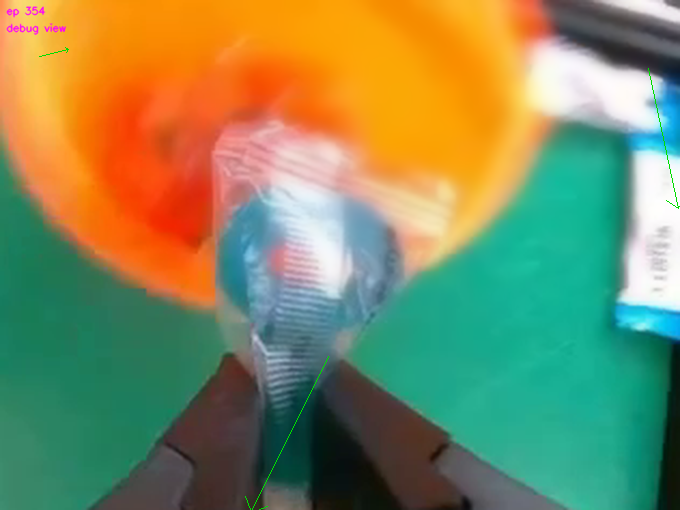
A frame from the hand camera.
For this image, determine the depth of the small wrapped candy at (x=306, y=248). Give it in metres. 0.092 m
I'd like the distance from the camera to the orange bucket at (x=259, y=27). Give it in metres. 0.260 m
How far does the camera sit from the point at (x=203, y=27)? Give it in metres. 0.254 m
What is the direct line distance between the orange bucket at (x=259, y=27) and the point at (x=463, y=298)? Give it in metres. 0.147 m
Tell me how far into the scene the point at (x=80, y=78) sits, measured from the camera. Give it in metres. 0.229 m
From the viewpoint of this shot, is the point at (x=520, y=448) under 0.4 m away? yep
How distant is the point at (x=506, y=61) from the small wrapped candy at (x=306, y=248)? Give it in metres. 0.150 m
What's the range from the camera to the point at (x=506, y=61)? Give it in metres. 0.220 m
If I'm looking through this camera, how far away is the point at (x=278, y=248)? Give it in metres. 0.091 m
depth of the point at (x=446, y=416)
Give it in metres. 0.308 m
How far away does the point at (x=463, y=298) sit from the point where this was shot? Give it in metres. 0.322 m
